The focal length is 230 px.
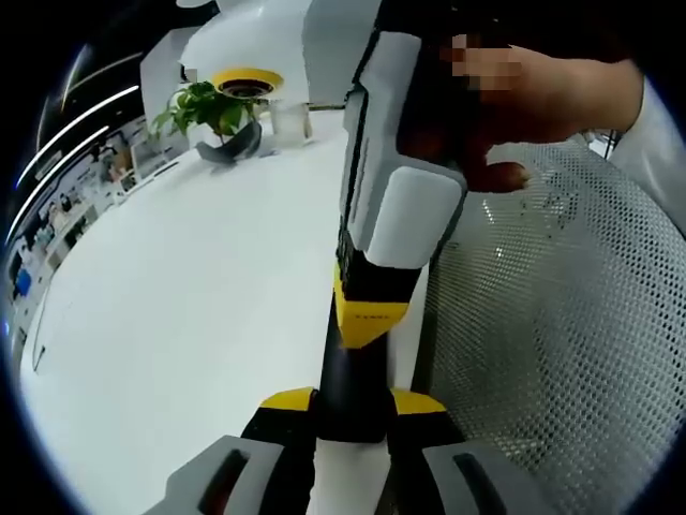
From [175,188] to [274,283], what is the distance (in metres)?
0.474

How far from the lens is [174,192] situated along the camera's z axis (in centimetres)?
37.1

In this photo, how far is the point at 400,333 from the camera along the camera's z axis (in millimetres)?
151

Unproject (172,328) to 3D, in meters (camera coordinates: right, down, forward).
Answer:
(-0.165, 0.048, 0.151)

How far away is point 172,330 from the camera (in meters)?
0.149

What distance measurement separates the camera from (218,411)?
0.360 ft

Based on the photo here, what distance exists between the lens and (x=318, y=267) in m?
0.198

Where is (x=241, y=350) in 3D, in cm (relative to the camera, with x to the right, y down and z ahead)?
(-8.2, 5.4, 14.3)

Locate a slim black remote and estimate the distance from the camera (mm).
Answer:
(353, 379), 108 mm

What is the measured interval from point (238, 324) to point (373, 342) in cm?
10.6

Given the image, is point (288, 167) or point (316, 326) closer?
point (316, 326)

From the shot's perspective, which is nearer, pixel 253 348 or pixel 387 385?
pixel 387 385

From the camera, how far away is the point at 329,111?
41.33 inches

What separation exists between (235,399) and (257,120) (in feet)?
1.972

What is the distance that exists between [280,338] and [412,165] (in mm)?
143

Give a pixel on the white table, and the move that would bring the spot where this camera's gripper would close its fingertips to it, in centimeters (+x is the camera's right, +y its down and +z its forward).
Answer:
(182, 290), offset (-17.2, -3.5, 5.7)

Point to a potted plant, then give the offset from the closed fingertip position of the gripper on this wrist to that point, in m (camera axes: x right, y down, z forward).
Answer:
(218, 112), offset (-0.338, -0.456, 0.252)

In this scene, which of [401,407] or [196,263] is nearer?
[401,407]

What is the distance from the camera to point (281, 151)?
18.36 inches

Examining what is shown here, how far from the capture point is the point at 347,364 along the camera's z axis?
0.114m

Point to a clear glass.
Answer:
(286, 117)
